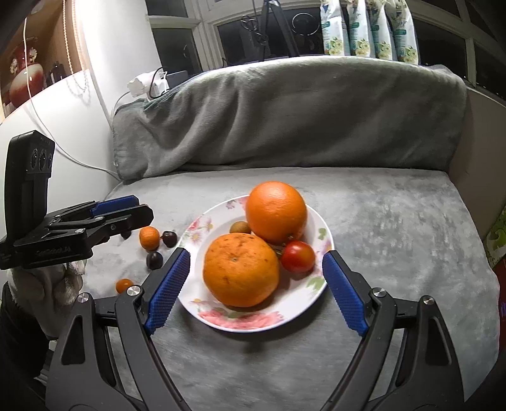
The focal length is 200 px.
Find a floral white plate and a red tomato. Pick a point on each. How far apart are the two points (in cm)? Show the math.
Floral white plate: pixel (294, 296), depth ≈ 16.0 cm
Red tomato: pixel (297, 257), depth ≈ 16.9 cm
Gap across the image ≈ 3.5 cm
Depth gap = 16.9 − 16.0 = 0.9 cm
Total distance = √(gap across the image² + depth gap²) = √(3.5² + 0.9²) = 3.6 cm
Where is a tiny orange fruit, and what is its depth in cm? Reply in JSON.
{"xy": [148, 234], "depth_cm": 25.7}
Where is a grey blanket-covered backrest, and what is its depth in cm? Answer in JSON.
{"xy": [322, 110], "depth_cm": 27.4}
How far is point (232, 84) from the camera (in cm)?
28.4
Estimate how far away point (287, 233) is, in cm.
18.2
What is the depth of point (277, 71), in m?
0.256
